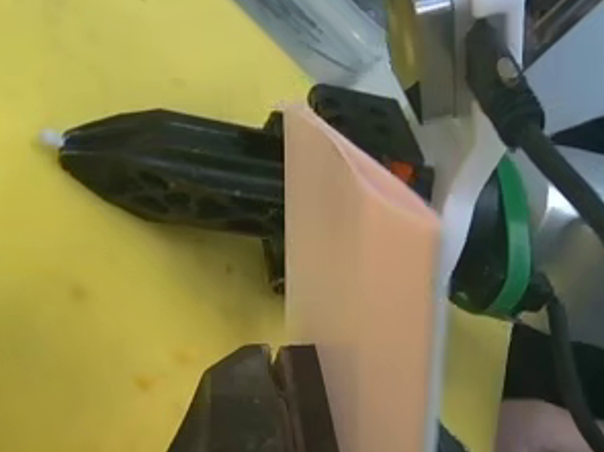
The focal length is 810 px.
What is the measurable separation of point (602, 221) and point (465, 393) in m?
0.151

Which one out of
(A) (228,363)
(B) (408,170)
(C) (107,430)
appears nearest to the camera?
(A) (228,363)

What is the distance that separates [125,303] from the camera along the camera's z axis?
0.211 meters

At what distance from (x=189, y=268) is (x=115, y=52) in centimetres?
10.1

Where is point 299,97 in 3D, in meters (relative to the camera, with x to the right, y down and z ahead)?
(-0.002, -0.061, 0.395)

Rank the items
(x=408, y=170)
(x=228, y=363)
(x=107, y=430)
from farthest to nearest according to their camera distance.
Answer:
(x=408, y=170) → (x=107, y=430) → (x=228, y=363)

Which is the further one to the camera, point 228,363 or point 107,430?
point 107,430

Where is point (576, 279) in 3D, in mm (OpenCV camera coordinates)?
(85, 17, 257)

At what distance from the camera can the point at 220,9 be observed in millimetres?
396

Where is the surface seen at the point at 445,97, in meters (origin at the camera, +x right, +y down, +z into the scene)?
(0.036, -0.032, 0.210)

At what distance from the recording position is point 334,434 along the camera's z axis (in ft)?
0.222

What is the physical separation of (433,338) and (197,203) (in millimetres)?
185

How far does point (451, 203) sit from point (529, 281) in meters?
0.038

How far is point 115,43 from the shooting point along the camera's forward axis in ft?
0.981

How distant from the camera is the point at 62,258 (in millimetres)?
203

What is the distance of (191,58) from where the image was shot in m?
0.337

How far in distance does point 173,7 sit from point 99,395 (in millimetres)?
220

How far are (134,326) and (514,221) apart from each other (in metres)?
0.113

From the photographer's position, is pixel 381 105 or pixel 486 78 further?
pixel 381 105

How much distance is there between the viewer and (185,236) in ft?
0.812

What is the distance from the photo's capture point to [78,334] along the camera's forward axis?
0.629 ft

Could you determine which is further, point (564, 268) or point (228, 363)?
point (564, 268)

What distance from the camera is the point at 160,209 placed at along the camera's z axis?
0.766 feet
